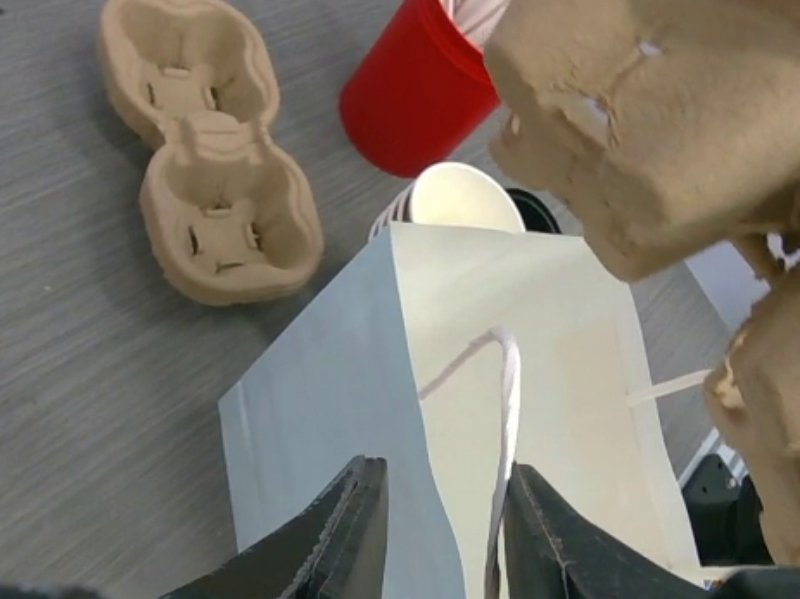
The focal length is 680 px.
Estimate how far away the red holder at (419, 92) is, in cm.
50.7
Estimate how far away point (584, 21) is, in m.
0.143
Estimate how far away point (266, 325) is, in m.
0.488
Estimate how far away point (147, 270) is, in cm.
45.2
